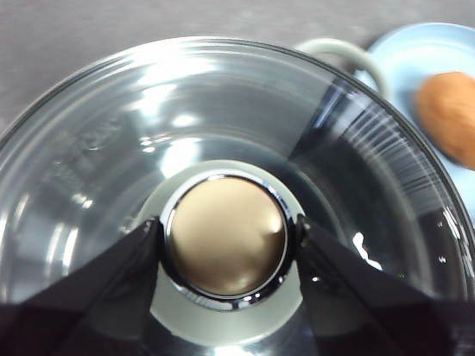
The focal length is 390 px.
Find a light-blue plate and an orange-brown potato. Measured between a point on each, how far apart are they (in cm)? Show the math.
Light-blue plate: pixel (413, 53), depth ≈ 39.0 cm
Orange-brown potato: pixel (455, 105), depth ≈ 32.8 cm
Offset in the image plane ≈ 5.9 cm
Depth offset = 39.0 − 32.8 = 6.2 cm
Straight-line distance = √(offset in the image plane² + depth offset²) = √(5.9² + 6.2²) = 8.6 cm
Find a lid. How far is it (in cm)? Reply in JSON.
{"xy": [146, 133], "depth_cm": 23.0}
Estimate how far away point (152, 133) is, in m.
0.23
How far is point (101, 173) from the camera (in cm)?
22.4
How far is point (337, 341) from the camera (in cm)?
9.2
